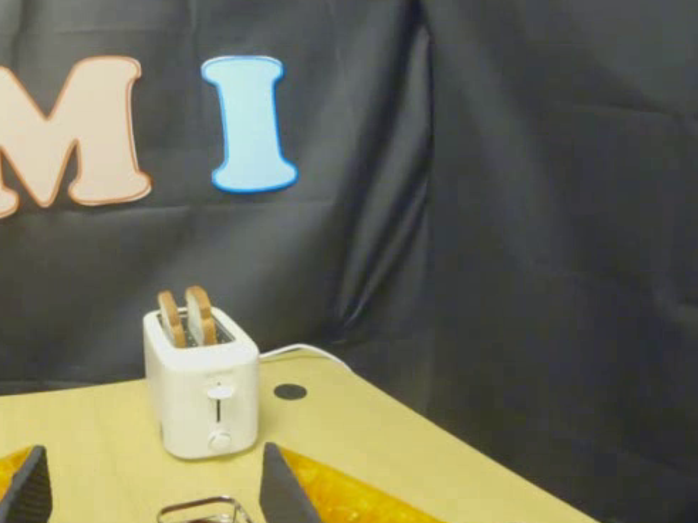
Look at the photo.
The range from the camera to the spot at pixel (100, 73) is 65.8 cm.
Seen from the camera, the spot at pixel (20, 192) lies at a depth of 60.0 cm.
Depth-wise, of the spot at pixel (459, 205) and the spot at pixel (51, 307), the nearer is the spot at pixel (51, 307).
